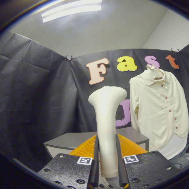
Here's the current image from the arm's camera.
The camera is separated from the steamer seen at (106, 123) by 14.1 cm.
From the lens, the shirt seen at (160, 112) is about 39.0 cm away.
The distance between the lens and the grey tabletop seen at (64, 141) is 37.5 cm.
The z-distance from the camera to the small square black-and-white marker seen at (84, 160) is 6.0 cm.
From the spot at pixel (91, 56) to the shirt seen at (160, 112) it is 102.4 cm.
